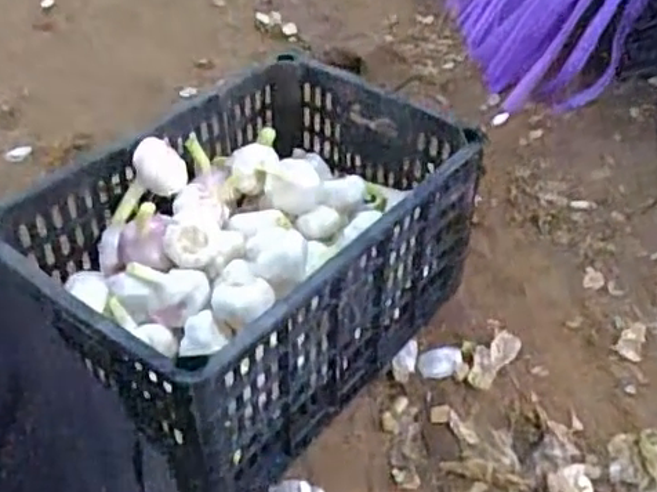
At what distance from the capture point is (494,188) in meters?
1.120

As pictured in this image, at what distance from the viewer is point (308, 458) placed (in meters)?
0.807

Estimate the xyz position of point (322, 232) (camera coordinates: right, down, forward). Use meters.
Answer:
(-0.007, -0.015, 0.877)

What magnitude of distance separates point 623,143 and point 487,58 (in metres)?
0.340

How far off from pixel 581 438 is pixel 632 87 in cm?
63.2

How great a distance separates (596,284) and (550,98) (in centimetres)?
39.5

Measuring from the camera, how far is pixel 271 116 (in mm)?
991

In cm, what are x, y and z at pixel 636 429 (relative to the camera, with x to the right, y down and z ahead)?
(32.5, 19.3, 81.3)

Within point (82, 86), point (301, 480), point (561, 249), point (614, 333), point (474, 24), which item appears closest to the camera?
point (301, 480)

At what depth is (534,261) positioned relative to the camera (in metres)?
1.016

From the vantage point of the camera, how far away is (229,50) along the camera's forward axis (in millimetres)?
1502

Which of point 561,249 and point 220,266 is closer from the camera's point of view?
point 220,266

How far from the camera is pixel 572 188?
1.107 meters

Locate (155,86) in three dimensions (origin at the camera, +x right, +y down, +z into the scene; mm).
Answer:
(-331, -305, 1481)

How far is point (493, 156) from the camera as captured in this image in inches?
46.57

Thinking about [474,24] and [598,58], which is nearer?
[598,58]

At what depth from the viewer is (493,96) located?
50.73 inches

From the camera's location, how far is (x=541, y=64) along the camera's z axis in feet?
4.107

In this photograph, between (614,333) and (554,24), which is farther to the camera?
(554,24)

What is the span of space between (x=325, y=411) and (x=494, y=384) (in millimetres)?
193

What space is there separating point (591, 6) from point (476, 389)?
27.75 inches

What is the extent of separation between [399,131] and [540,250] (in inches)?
11.11

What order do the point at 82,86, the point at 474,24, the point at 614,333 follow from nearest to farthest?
the point at 614,333 → the point at 474,24 → the point at 82,86
